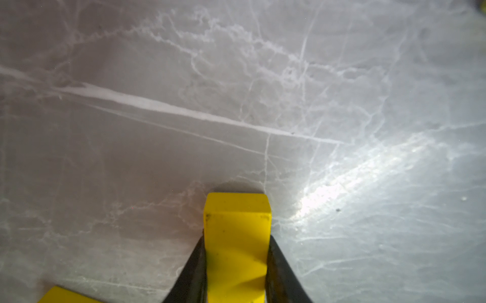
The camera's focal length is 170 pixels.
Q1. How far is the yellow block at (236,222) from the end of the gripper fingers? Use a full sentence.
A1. The distance separating the yellow block at (236,222) from the fingertips is 1.0 in.

